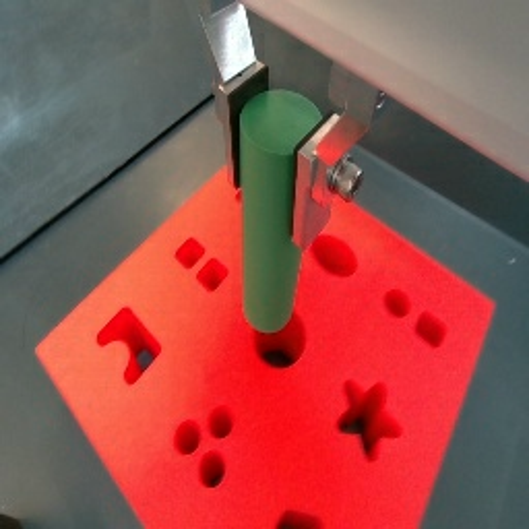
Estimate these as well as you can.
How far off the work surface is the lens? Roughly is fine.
~243 mm
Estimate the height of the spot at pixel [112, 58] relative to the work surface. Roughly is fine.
~58 mm
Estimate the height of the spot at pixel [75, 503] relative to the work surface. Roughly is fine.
~0 mm
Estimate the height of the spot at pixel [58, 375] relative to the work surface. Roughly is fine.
~50 mm
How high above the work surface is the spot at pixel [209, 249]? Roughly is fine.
~49 mm
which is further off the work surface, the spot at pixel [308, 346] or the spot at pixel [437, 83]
the spot at pixel [437, 83]
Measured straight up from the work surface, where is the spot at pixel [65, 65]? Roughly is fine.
~69 mm
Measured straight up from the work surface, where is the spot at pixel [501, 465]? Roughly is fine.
~0 mm
